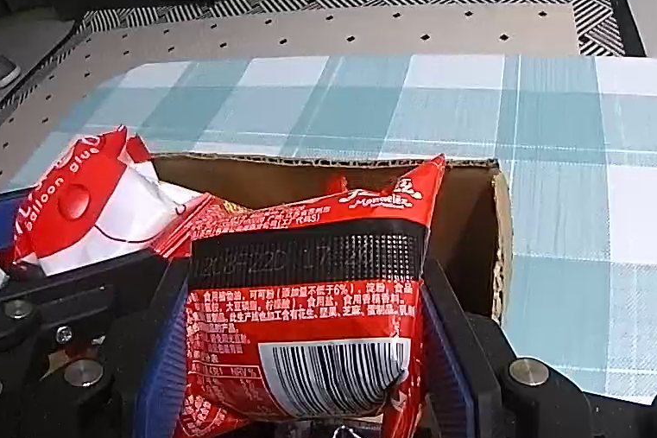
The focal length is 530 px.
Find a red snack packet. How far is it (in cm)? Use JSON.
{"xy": [305, 299], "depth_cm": 9.7}
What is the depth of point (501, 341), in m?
0.083
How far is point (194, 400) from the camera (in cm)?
10.3
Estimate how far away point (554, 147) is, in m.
0.316
